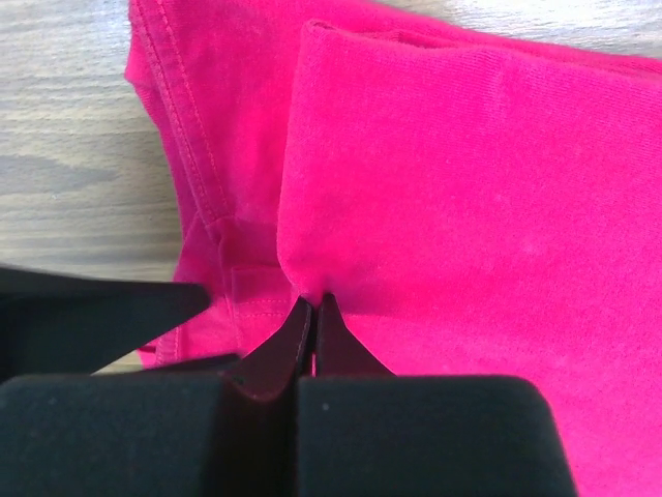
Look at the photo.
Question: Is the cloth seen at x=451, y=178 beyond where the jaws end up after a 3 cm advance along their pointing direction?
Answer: no

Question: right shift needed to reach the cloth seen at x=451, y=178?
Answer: yes

